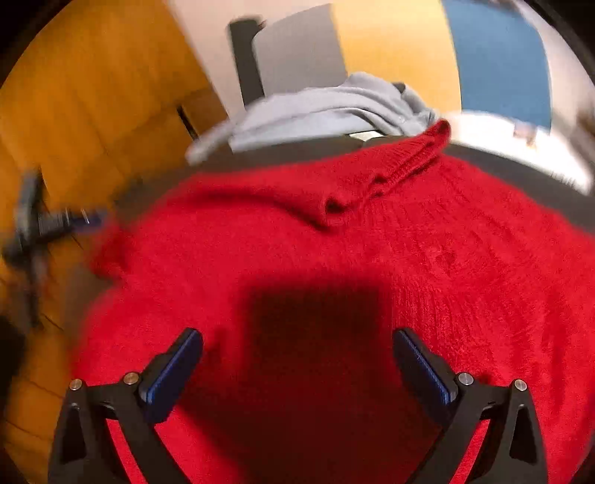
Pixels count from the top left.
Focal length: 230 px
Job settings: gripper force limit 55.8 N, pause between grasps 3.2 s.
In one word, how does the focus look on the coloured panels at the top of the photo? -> Blurry
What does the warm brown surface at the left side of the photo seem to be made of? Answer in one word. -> Wood
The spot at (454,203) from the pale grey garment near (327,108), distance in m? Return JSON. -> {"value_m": 0.510}
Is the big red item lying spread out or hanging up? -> Lying spread out
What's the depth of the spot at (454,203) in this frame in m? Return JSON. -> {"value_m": 0.173}
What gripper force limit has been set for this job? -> The gripper force limit is set to 55.8 N.
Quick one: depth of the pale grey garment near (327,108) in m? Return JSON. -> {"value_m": 0.524}
